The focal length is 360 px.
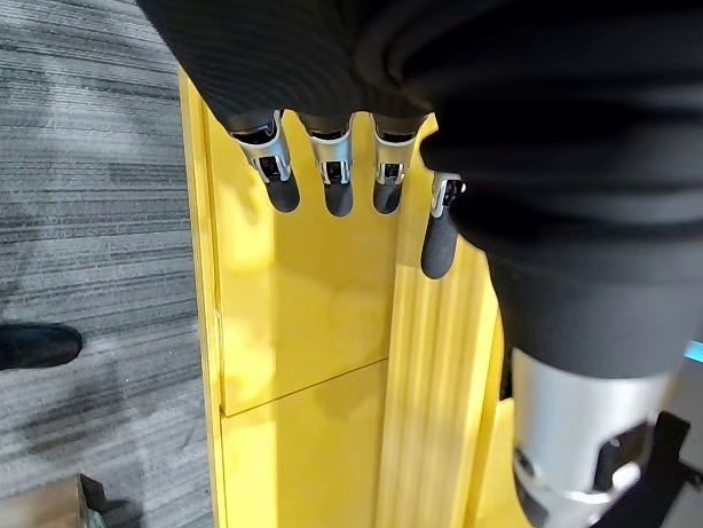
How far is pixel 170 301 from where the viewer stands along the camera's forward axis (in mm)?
642

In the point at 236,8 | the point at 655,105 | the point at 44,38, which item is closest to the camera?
the point at 655,105

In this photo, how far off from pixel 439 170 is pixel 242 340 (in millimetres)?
480

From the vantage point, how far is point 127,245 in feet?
1.964

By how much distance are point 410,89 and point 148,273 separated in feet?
2.164

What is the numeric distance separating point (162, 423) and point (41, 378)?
0.669ft

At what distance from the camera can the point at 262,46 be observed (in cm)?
7.1

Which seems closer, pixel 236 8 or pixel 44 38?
pixel 236 8

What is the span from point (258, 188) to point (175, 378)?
417 mm

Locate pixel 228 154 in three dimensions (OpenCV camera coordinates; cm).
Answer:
(-15.2, -13.6, 45.6)

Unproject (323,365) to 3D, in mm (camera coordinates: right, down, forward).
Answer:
(-46, 168, 582)

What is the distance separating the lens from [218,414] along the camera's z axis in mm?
502

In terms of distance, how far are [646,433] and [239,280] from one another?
468 mm

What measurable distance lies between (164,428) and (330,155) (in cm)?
71.0

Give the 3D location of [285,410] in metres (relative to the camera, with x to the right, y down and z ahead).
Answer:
(-0.103, 0.232, 0.556)

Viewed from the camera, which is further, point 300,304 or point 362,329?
point 362,329

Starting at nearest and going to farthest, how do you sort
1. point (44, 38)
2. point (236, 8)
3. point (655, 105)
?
point (655, 105)
point (236, 8)
point (44, 38)

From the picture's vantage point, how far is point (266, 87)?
8.4 cm

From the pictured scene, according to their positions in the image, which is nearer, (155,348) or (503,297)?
(503,297)

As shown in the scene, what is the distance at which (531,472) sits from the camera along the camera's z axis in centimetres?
7.5

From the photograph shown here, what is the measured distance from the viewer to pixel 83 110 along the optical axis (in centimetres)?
55.0

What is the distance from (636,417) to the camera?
0.061m

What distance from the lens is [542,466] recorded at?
0.073 meters
